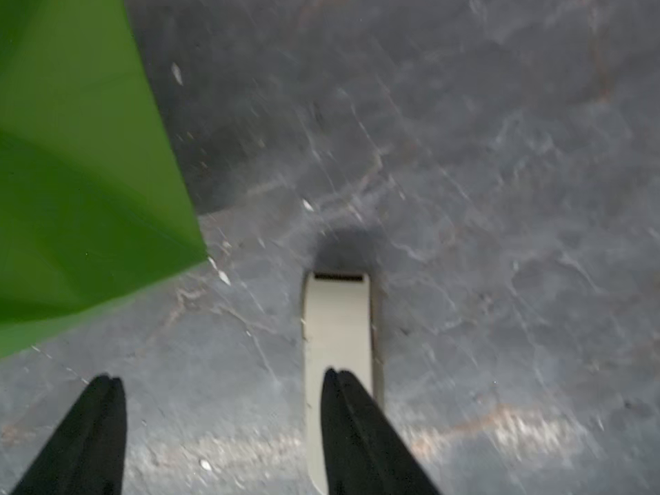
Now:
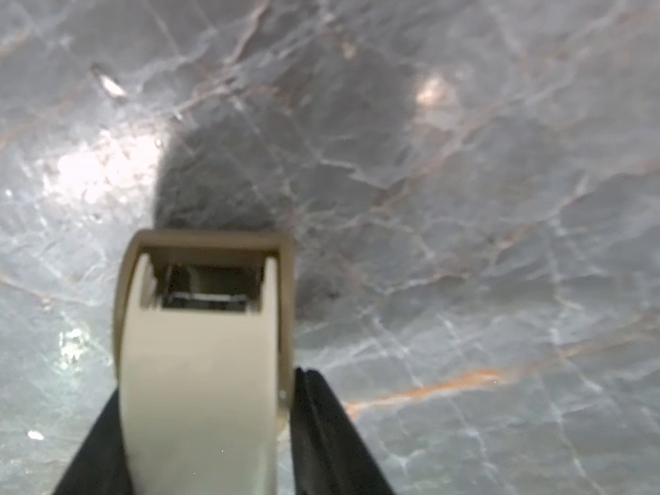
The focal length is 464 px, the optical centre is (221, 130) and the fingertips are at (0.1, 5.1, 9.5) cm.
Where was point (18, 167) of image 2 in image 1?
[258, 242]
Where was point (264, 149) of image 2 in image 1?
[369, 238]
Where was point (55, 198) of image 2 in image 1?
[271, 259]
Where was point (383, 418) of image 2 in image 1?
[449, 453]
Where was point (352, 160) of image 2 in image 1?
[407, 245]
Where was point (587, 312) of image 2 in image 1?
[550, 354]
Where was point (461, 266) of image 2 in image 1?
[470, 314]
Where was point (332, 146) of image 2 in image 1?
[398, 238]
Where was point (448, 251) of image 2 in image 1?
[462, 303]
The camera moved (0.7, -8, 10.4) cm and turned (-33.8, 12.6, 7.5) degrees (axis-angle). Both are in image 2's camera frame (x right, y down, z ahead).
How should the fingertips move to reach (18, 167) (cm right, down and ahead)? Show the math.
In image 1: (258, 242)
Lens distortion: small
With the camera's turn undone = (258, 242) rotated by (33.8, -12.6, -7.5) degrees = (148, -41)
Parallax in y = -41 − 167 = -208 px
Pixels from centre = -41 − 130 = -171 px
Depth = (focal length × move down − pixels from centre × move ahead) / parallax = (464 × (-8) − (-171) × 10.4) / (-208) = (-3712 − (-1778.4)) / (-208) = -1933.6 / (-208) = 9.3 cm
Right of the camera = (x − centre x) × depth / focal length = (18 − 221) × 9.3 / 464 = -4.1 cm
Down from the camera = (y − centre y) × depth / focal length = (167 − 130) × 9.3 / 464 = 0.7 cm
Offset = (right, down, depth) − fingertips = (-4.1, 0.7, 9.3) − (0.1, 5.1, 9.5) = (-4.2, -4.4, -0.2) cm
Would the fingertips close on that exact spot? no
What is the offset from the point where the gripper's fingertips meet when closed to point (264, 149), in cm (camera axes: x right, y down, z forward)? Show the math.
In image 1: (369, 238)
Lens distortion: small, but non-square pixels can throw off triangulation
Depth by eye ≈ 7.7 cm
Right of the camera = (x − centre x) × depth / focal length = (264 − 221) × 7.7 / 464 = 0.7 cm
Down from the camera = (y − centre y) × depth / focal length = (149 − 130) × 7.7 / 464 = 0.3 cm
Offset = (right, down, depth) − fingertips = (0.7, 0.3, 7.7) − (0.1, 5.1, 9.5) = (0.6, -4.8, -1.8) cm
Would the fingertips close on that exact spot? no
